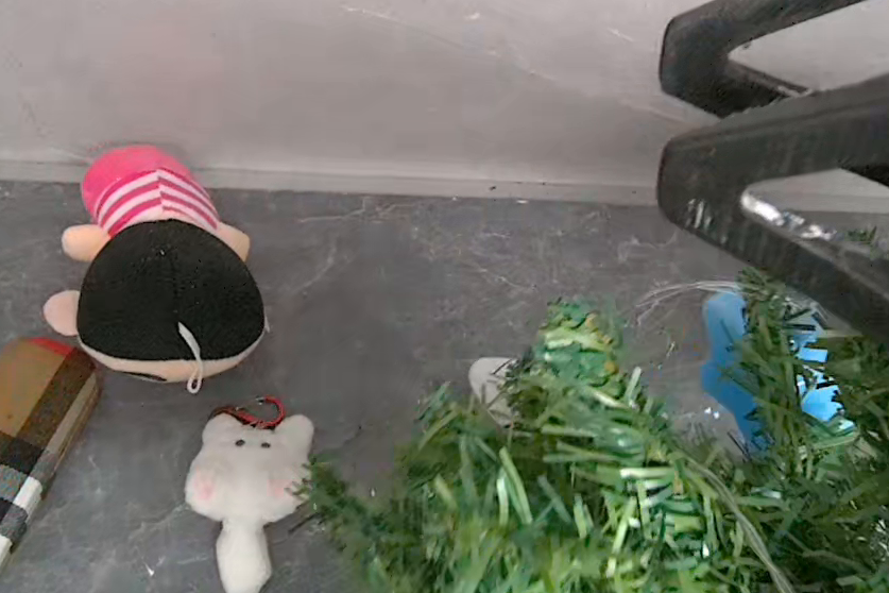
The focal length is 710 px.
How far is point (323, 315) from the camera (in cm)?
54.4
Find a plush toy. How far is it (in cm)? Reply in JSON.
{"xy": [163, 312], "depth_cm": 43.1}
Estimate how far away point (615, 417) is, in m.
0.156
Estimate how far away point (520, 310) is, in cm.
58.3
